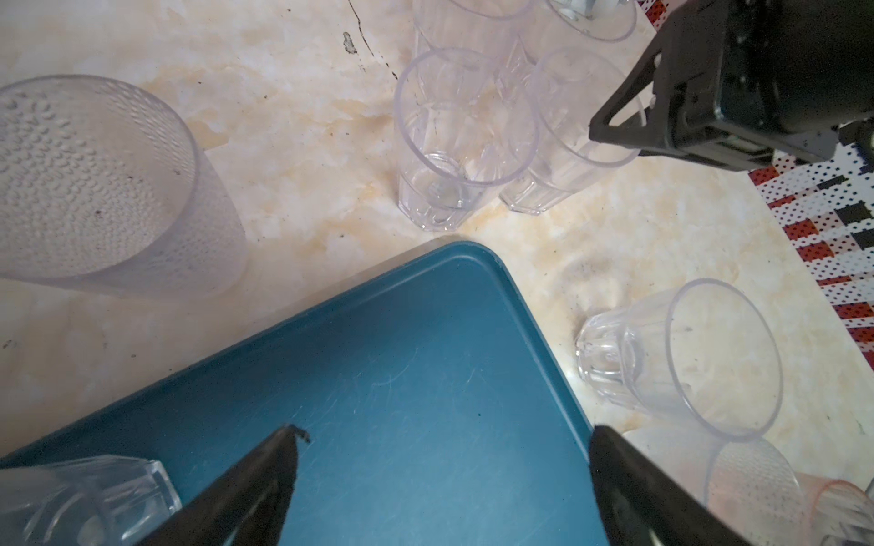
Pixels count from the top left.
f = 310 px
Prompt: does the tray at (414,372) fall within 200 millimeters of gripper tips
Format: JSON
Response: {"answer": true}

